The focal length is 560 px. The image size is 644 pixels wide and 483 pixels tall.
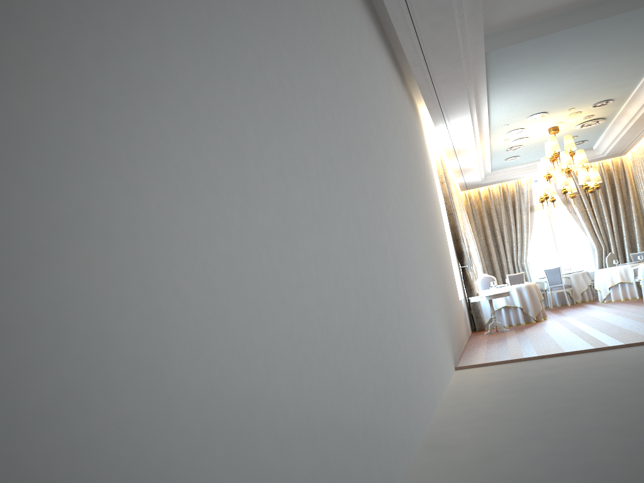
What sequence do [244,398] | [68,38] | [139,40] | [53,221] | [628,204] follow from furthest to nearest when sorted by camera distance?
1. [628,204]
2. [244,398]
3. [139,40]
4. [68,38]
5. [53,221]

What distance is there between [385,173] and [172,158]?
12.0 feet

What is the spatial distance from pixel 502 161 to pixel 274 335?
1526 centimetres

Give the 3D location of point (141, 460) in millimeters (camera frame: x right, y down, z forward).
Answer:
(-364, 441, 1123)

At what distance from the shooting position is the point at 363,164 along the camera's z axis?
407 centimetres

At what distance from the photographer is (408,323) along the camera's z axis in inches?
178

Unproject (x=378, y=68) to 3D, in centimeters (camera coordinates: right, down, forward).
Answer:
(62, -188, 605)

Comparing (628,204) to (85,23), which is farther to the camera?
(628,204)

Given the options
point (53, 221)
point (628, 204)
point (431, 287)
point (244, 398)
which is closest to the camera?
point (53, 221)

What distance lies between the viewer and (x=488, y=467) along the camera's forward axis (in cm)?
324

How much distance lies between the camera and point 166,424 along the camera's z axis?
4.02ft

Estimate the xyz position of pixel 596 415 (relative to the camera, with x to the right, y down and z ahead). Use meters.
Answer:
(1.94, 1.23, 3.95)

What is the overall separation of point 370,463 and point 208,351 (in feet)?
5.06

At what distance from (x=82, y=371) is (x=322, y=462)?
4.21 ft

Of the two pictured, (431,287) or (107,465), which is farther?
(431,287)

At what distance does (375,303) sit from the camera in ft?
11.5

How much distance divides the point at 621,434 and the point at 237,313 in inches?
114

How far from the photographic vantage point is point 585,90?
35.5 feet

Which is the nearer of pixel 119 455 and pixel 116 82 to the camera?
pixel 119 455

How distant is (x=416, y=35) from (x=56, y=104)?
627cm

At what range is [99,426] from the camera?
1.03 meters

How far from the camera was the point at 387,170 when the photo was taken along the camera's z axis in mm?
5112

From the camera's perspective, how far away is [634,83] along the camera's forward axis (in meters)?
10.9
